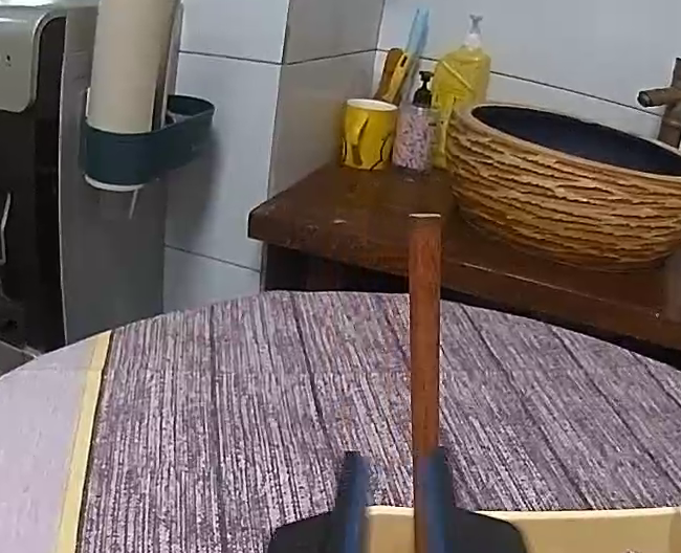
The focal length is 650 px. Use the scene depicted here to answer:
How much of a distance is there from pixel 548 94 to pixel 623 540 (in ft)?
3.245

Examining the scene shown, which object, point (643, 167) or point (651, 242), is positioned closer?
point (651, 242)

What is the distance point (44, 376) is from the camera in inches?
17.18

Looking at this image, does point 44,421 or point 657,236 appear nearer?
point 44,421

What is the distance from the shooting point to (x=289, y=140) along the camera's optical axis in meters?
0.875

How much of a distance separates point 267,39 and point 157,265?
1.219 feet

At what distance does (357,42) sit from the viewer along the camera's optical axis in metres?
1.023

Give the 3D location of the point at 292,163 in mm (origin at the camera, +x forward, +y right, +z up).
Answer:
(908, -69, 161)

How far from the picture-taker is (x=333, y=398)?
46.8 cm

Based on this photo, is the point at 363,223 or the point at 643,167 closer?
the point at 363,223

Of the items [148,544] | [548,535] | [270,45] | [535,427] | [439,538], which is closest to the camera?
[439,538]

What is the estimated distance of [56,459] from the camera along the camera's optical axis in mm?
368

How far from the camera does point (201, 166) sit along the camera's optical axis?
0.878 metres

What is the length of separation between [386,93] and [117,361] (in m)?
0.761

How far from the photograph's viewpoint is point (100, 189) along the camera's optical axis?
2.406 feet

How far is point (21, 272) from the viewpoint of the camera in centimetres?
71.3

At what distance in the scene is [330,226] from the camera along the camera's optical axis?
78.7cm

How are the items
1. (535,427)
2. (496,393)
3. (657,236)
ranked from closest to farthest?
(535,427) < (496,393) < (657,236)

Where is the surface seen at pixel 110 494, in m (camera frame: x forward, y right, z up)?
(0.350, -0.139, -0.128)

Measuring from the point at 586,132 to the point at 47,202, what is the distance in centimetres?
78.7

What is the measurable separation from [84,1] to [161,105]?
151 millimetres

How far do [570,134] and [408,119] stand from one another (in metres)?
0.262

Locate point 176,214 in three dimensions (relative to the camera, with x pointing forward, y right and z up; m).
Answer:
(0.921, -0.241, 0.092)
